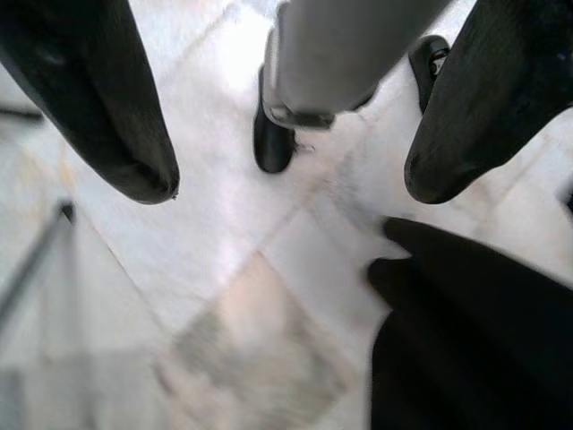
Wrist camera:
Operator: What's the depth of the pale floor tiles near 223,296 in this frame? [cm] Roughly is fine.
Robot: 63 centimetres
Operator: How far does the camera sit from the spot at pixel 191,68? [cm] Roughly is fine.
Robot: 59 centimetres
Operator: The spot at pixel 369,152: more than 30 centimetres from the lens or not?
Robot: Yes
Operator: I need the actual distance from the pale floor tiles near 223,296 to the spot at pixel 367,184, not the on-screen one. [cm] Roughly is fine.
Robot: 32 centimetres
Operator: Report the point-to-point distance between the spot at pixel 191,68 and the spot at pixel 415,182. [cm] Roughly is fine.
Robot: 58 centimetres
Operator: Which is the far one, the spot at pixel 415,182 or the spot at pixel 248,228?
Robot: The spot at pixel 248,228
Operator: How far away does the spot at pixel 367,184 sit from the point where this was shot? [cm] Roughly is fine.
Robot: 62 centimetres
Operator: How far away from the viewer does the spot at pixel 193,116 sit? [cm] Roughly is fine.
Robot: 59 centimetres
